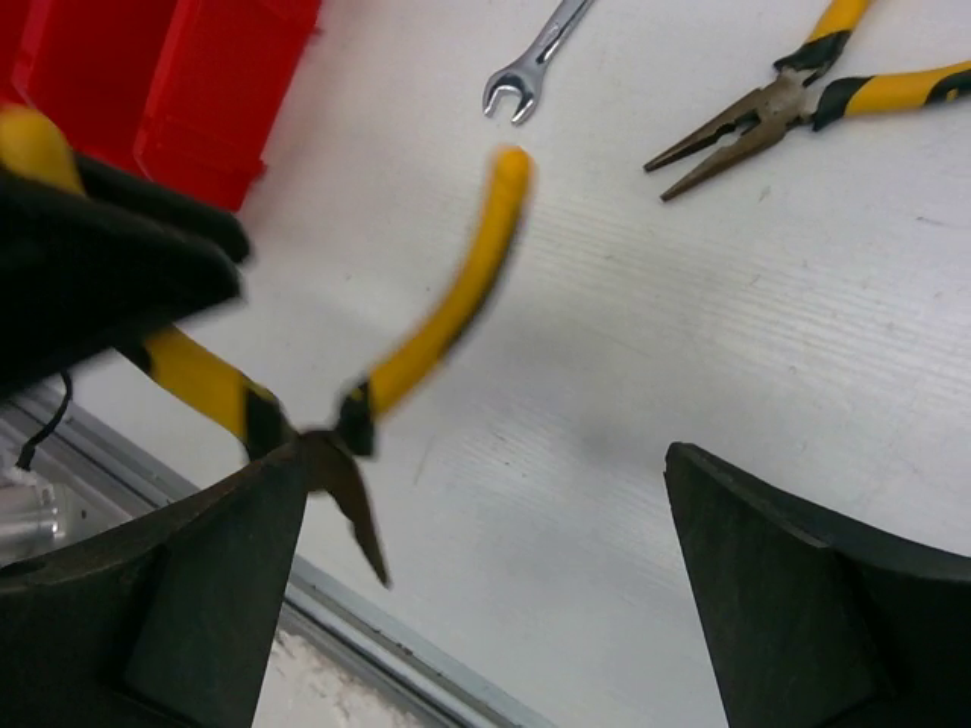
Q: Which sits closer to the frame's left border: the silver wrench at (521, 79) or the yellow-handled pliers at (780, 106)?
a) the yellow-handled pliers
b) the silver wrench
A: b)
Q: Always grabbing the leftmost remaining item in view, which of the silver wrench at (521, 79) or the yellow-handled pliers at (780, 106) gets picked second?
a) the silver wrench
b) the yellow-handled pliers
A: b)
